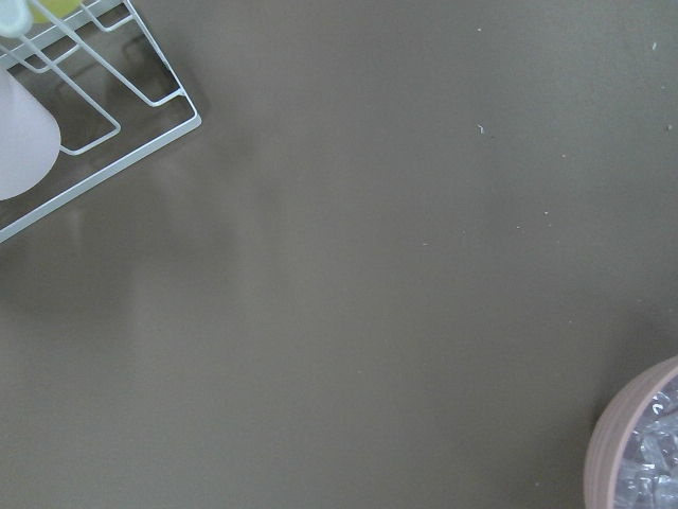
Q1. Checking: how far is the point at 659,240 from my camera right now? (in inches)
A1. 15.2 inches

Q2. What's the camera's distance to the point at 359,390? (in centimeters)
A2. 36.9 centimeters

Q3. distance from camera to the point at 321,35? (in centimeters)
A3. 40.7 centimeters

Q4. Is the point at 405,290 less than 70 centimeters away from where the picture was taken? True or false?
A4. True

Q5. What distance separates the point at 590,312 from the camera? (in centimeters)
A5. 37.8 centimeters

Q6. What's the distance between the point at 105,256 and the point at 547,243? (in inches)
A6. 13.5 inches

